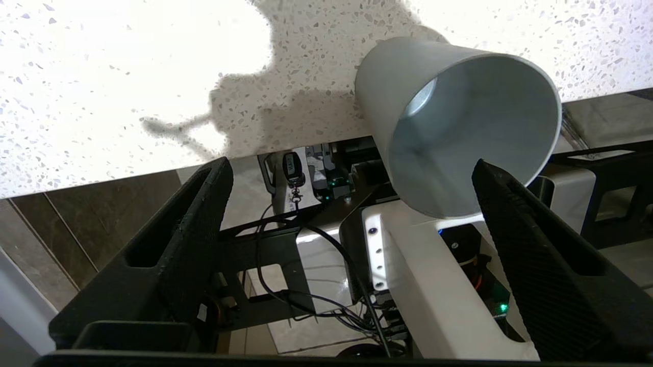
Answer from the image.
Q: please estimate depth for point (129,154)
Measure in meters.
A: 0.237 meters
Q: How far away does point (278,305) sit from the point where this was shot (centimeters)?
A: 41.8 centimeters
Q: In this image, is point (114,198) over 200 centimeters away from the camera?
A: no
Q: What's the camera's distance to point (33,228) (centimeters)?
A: 52.1 centimeters
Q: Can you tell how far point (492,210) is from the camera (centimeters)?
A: 12.1 centimeters
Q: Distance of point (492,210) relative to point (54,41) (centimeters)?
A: 25.2 centimeters
